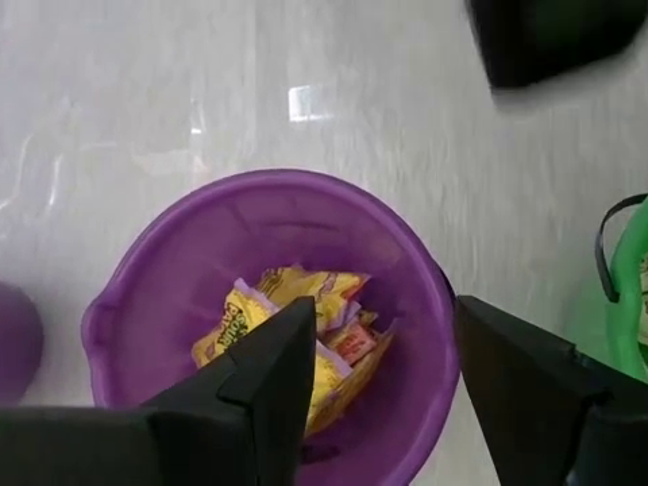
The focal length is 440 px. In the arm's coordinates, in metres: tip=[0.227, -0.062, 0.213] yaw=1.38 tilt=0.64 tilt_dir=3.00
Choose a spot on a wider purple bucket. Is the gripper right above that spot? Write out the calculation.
Wider purple bucket: pixel (265, 220)
Going straight down, the gripper lands at: (372, 354)
Error right in the image ≈ -0.058 m
Error up in the image ≈ 0.070 m
Image right, in the arm's axes = (cos(yaw), sin(yaw)) = (cos(1.38), sin(1.38)) = (0.190, 0.982)
Image up, in the arm's axes = (-sin(yaw), cos(yaw)) = (-0.982, 0.190)
Move = error right * image right + error up * image up = -0.058 * (0.190, 0.982) + 0.070 * (-0.982, 0.190) = (-0.080, -0.044) m
Target = tip + move = (0.227, -0.062) + (-0.080, -0.044) = (0.147, -0.106) m
Distance to move = sqrt((-0.080)^2 + (-0.044)^2) = 0.091 m
Lined up (within 0.02 m)? 0.091 >= 0.02, so no
